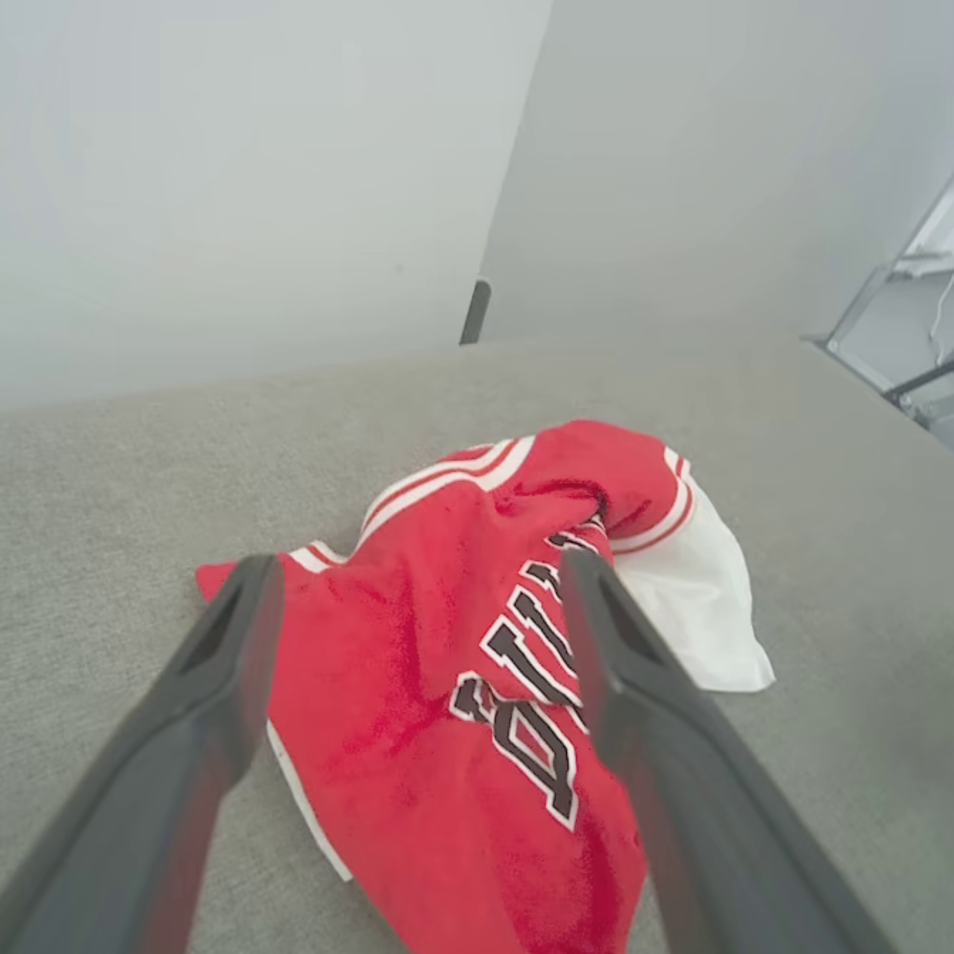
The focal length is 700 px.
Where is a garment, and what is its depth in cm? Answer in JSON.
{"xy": [462, 802], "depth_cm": 21.2}
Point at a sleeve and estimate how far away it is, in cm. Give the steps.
Pixel: (677, 553)
Opposite edges: (559, 426), (767, 655)
Size in pixels = sqrt((767 - 559)^2 + (655 - 426)^2) = 309 px
Actual size: about 15.2 cm
Depth = focal length * actual size / size in pixels = 700 * 15.2 / 309 = 34.4 cm
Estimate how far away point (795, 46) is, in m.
0.803
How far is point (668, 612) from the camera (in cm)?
32.6
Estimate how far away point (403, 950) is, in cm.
22.7
